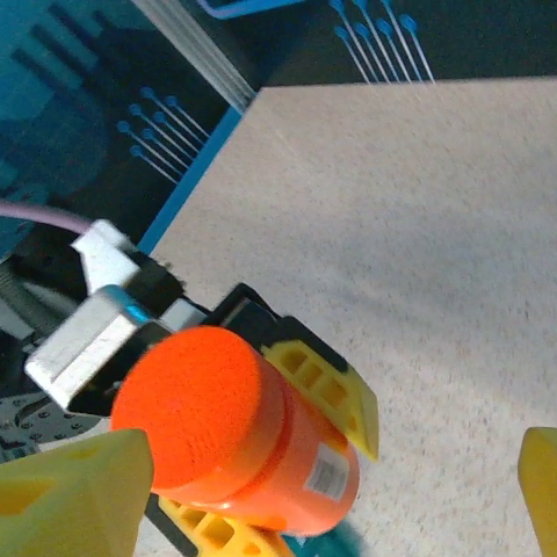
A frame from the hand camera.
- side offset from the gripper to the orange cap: left: 3.7 centimetres
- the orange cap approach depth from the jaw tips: 3.3 centimetres
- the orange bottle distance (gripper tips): 3.8 centimetres
